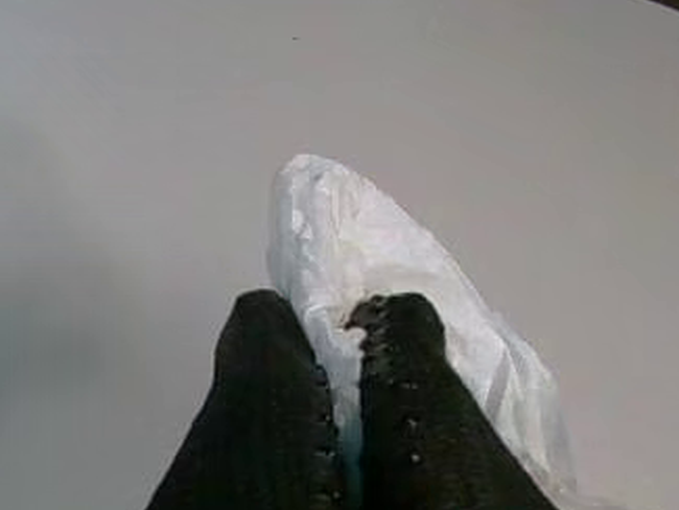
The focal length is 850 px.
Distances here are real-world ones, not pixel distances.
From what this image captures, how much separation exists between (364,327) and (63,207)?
0.550 feet

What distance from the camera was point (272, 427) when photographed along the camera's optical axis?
0.217 feet

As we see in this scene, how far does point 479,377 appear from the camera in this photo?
0.11m

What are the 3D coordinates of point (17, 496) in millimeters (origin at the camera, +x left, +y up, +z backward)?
(68, -51, -172)

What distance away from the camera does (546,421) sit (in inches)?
4.61

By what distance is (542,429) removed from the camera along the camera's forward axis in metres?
0.12

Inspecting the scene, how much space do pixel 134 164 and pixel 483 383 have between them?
0.557ft

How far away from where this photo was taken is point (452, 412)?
0.07 m

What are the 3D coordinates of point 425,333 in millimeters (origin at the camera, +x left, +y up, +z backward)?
(-8, -8, -82)

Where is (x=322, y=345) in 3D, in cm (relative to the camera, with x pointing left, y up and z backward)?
(0.2, -0.9, -8.3)

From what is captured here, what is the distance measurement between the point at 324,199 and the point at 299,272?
0.02m

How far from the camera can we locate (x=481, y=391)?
11.1cm

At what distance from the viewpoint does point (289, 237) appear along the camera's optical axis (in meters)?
0.11

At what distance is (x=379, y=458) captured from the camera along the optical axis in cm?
6.9

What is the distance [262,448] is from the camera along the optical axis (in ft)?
0.21
